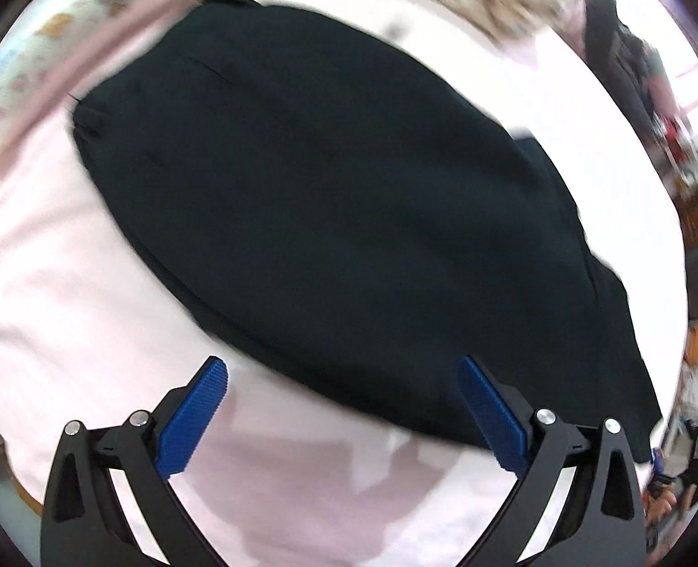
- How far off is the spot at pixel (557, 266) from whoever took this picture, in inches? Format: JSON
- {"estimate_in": 7.1}
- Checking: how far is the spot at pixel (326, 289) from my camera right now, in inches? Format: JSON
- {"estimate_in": 5.3}
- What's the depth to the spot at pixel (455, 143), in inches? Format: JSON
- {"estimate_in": 6.3}
